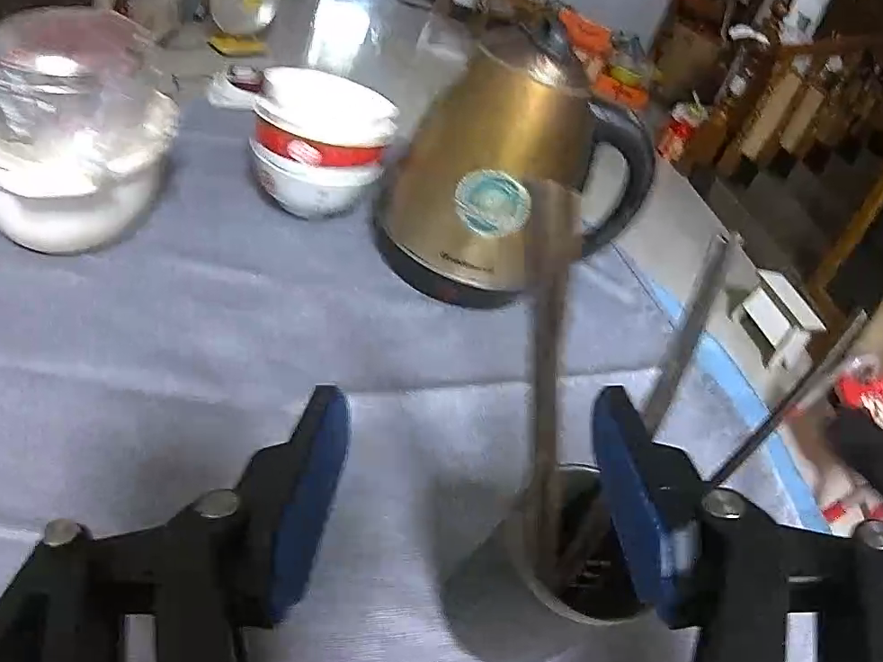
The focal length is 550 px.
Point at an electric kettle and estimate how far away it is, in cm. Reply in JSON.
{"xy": [519, 120], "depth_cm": 39.3}
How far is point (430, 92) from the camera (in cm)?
272.5
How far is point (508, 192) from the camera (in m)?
0.408
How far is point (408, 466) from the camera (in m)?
0.323
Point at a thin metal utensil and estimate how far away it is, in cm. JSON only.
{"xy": [554, 226], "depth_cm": 18.4}
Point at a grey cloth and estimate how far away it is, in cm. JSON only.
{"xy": [14, 347], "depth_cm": 26.3}
